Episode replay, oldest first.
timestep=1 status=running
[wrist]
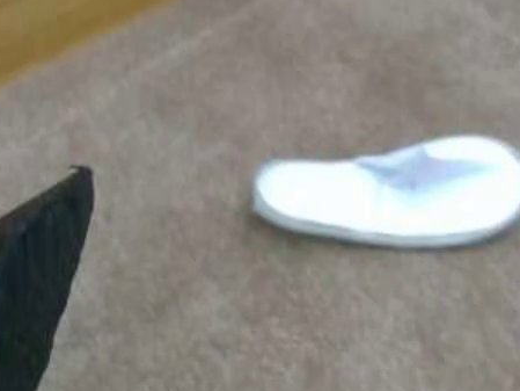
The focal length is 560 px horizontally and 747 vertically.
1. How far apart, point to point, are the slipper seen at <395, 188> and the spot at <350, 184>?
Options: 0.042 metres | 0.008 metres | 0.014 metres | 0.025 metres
0.042 metres
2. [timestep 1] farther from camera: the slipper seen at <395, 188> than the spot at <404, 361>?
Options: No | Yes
Yes
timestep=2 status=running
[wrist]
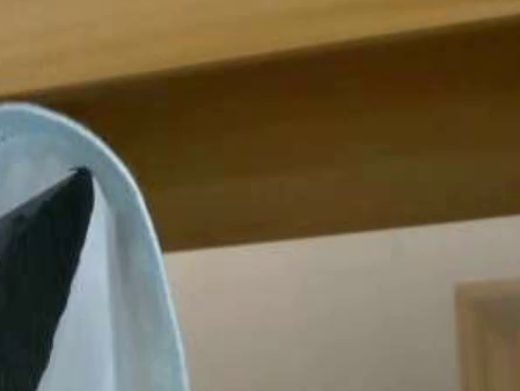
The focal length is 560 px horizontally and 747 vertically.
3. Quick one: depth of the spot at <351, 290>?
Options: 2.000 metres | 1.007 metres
1.007 metres
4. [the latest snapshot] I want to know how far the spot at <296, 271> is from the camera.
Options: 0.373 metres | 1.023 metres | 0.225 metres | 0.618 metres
1.023 metres
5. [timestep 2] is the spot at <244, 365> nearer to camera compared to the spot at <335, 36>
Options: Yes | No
No
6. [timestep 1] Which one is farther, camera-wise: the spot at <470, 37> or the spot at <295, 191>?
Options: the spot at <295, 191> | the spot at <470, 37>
the spot at <470, 37>
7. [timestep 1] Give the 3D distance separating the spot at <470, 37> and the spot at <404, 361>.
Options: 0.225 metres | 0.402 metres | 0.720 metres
0.402 metres
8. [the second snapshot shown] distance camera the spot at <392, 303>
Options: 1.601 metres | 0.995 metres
0.995 metres
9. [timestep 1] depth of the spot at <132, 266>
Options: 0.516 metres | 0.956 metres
0.516 metres
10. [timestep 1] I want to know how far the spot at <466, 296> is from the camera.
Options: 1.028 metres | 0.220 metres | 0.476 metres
0.476 metres
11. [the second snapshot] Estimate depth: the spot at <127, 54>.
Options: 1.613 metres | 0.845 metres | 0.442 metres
0.442 metres
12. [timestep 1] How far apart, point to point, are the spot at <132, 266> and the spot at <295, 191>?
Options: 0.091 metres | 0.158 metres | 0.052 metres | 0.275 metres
0.158 metres
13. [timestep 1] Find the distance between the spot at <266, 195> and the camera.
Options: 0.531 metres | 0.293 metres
0.531 metres
